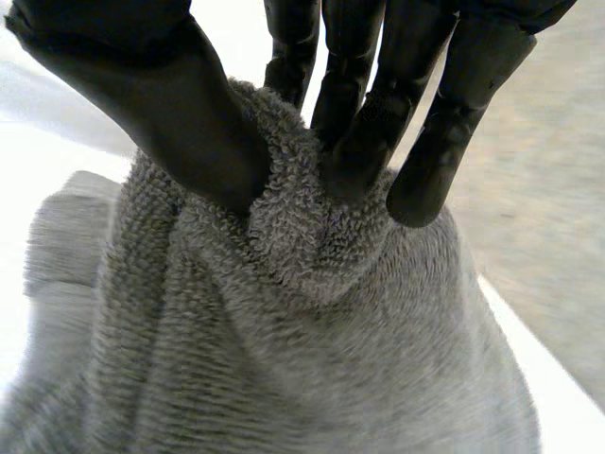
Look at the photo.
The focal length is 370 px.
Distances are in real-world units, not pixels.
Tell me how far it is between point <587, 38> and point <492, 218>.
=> 0.309 meters
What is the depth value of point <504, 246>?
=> 0.605 meters
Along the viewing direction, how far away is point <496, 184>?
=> 0.636 meters
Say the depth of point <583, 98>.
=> 0.561 meters
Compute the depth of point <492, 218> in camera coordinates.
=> 0.631 meters
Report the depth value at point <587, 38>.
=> 0.575 meters
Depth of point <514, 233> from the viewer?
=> 0.598 meters
